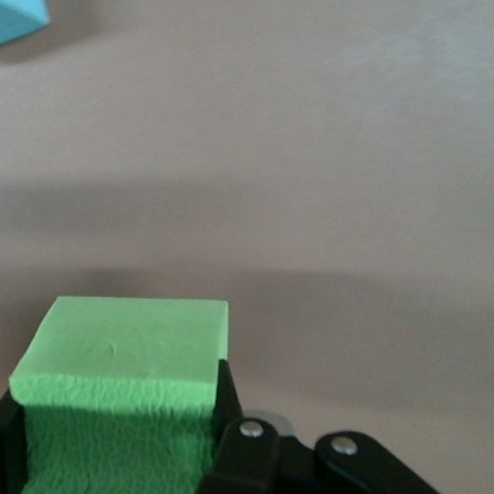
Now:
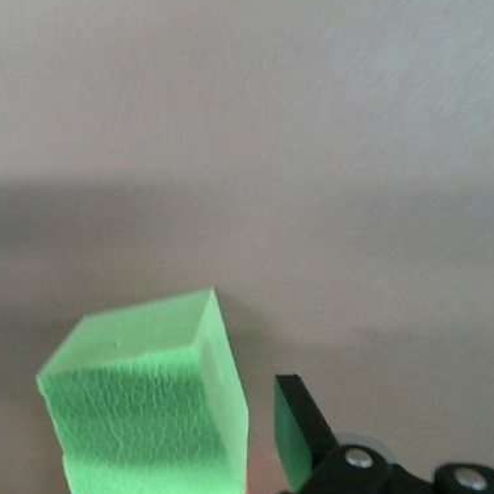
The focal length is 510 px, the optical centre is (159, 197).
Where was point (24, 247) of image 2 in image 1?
out of view
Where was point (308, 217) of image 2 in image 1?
[69, 263]
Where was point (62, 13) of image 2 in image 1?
out of view
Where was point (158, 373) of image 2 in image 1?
moved
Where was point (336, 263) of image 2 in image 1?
[91, 295]
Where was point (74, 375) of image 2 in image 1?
moved
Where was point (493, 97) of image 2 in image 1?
[184, 178]
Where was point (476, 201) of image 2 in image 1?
[179, 252]
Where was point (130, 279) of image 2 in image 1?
out of view
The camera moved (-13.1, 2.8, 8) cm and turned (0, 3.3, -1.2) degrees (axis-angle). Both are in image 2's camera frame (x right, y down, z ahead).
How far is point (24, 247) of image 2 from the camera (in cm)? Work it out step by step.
In image 1: out of view, so can't triangulate
Depth ≈ 23.1 cm
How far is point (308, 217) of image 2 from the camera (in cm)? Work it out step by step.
In image 1: (69, 263)
Lens distortion: small
Without the rotation = (69, 263) rotated by (0, -3.3, 1.2) degrees = (37, 262)
Shift in x = 37 - 308 = -271 px
Pixels from centre = 37 - 159 = -122 px
Depth = (focal length * move right - pixels from centre * move ahead) / shift = (510 * (-13.1) - (-122) * 8) / (-271) = (-6681 - (-976)) / (-271) = -5705 / (-271) = 21.1 cm
